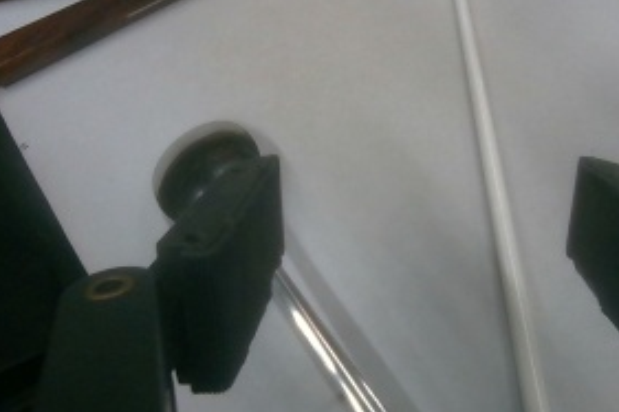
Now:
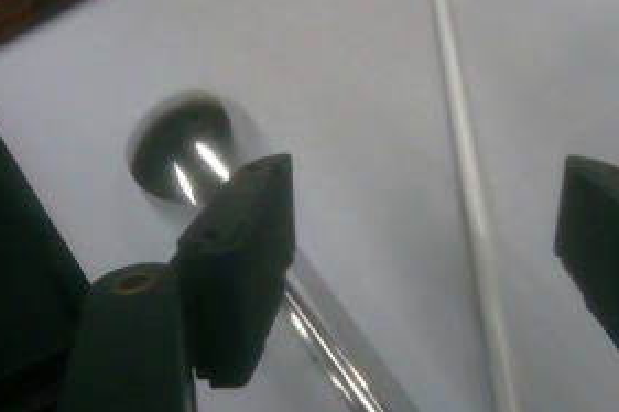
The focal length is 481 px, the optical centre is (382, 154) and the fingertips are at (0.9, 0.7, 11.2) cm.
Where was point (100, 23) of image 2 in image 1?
[131, 53]
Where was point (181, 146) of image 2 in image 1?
[208, 176]
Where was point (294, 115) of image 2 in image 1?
[321, 146]
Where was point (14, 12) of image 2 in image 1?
[48, 41]
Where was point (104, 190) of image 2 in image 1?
[128, 219]
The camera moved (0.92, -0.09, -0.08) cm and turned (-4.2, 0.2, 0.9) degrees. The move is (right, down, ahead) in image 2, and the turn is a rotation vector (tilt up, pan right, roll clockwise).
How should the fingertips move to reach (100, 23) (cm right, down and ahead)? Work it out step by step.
Same point in image 1: (131, 53)
Lens distortion: small
Without the rotation = (131, 53) rotated by (4.2, -0.2, -0.9) degrees = (122, 19)
Shift in x = 122 - 100 = 22 px
Pixels from centre = 122 - 382 = -260 px
Depth = (focal length × move right - pixels from centre × move ahead) / shift = (481 × 0.92 - (-260) × (-0.08)) / 22 = (442.52 - 20.8) / 22 = 421.72 / 22 = 19.2 cm
Right of the camera ≈ -11.4 cm
Down from the camera ≈ -5.3 cm
From the fingertips = (right, down, depth) - fingertips = (-11.4, -5.3, 19.2) - (0.9, 0.7, 11.2) = (-12.3, -6.0, 8.0) cm
Would the fingertips close on that exact spot? no
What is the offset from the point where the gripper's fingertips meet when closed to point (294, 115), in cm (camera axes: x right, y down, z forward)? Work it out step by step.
Same point in image 1: (321, 146)
Lens distortion: small
Without the rotation = (321, 146) rotated by (4.2, -0.2, -0.9) degrees = (319, 112)
Shift in x = 319 - 294 = 25 px
Pixels from centre = 319 - 382 = -63 px
Depth = (focal length × move right - pixels from centre × move ahead) / shift = (481 × 0.92 - (-63) × (-0.08)) / 25 = (442.52 - 5.04) / 25 = 437.48 / 25 = 17.5 cm
Right of the camera = (x - centre x) × depth / focal length = (294 - 382) × 17.5 / 481 = -3.2 cm
Down from the camera = (y - centre y) × depth / focal length = (115 - 154) × 17.5 / 481 = -1.4 cm
From the fingertips = (right, down, depth) - fingertips = (-3.2, -1.4, 17.5) - (0.9, 0.7, 11.2) = (-4.1, -2.1, 6.3) cm
Would the fingertips close on that exact spot? no
